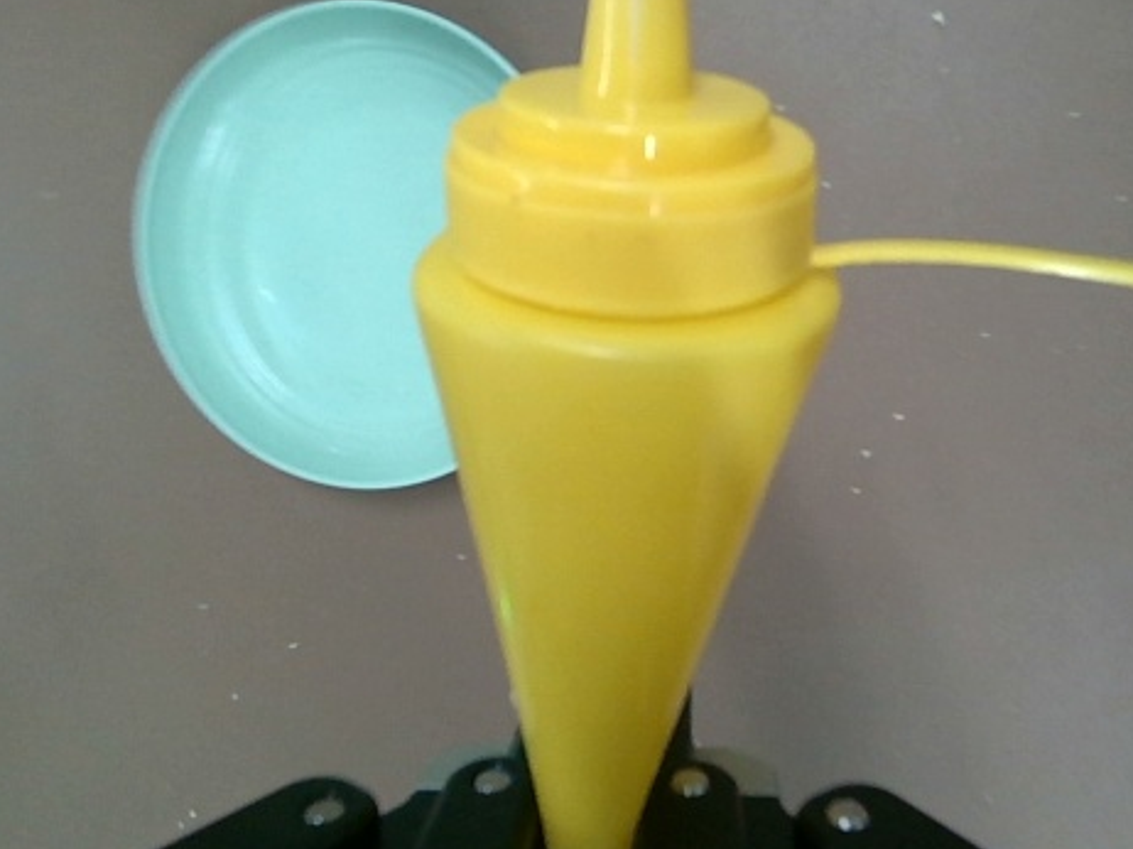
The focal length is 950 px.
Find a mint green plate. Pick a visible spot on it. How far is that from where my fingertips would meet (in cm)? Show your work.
Where the fingertips would meet: pixel (620, 712), depth: about 16.4 cm
Mint green plate: pixel (288, 214), depth: about 41.1 cm
Forward = object depth - fingertip depth = 41.1 - 16.4 = 24.7 cm
Right of the fingertips: about -16.1 cm
Down from the fingertips: about -12.6 cm
Distance = sqrt(forward^2 + right^2 + down^2) = sqrt(24.7^2 + (-16.1)^2 + (-12.6)^2) = 32.1 cm
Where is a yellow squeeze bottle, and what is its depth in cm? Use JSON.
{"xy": [624, 303], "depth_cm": 8.1}
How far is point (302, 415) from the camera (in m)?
0.414
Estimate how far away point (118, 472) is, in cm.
44.7
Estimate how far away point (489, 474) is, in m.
0.090
